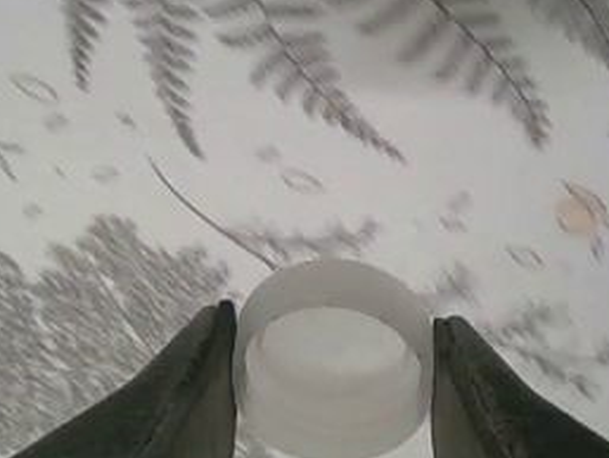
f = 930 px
What's the distance from my viewpoint to the surface at (22,84)? Answer in a sentence.
Answer: The camera sees the surface at (22,84) at a depth of 20.0 cm.
how far past the small white round plastic cap at (335,369) is the surface at (41,1), depth-wise
Answer in a sentence.
Answer: How much farther the surface at (41,1) is than the small white round plastic cap at (335,369) from the camera: 4.8 cm.
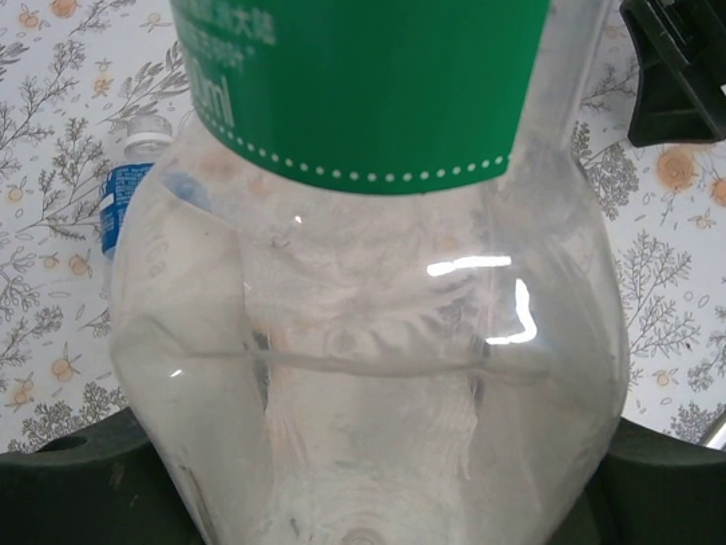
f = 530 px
What's the distance from my viewpoint to the blue-labelled bottle at (114,213)? Answer in a sentence.
Answer: The camera sees the blue-labelled bottle at (114,213) at a depth of 29.9 cm.
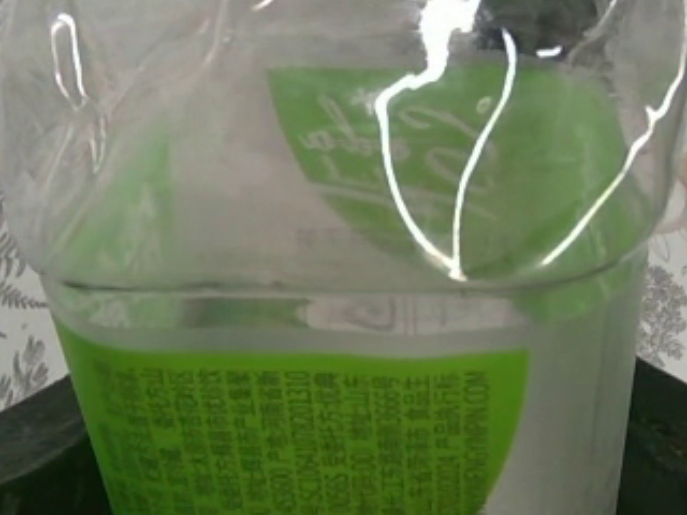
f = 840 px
What's the distance from my viewpoint to the green label at (342,501)? Answer in a sentence.
Answer: The camera sees the green label at (342,501) at a depth of 7.5 cm.
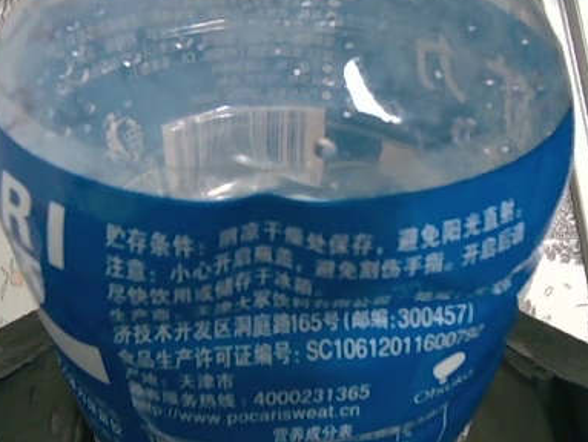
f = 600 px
What's the distance from my viewpoint to the surface at (254,428)? Answer in a sentence.
Answer: The camera sees the surface at (254,428) at a depth of 6.6 cm.
